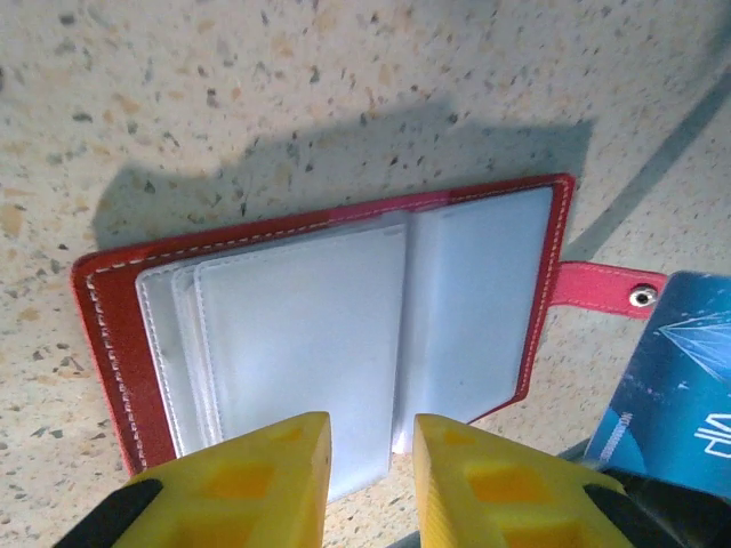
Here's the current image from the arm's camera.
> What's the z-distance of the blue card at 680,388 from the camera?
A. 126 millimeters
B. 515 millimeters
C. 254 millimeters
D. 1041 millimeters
A
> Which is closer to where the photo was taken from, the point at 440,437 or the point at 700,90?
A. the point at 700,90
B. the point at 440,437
B
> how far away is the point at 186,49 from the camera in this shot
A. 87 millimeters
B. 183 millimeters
A
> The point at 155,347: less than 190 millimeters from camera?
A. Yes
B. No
A
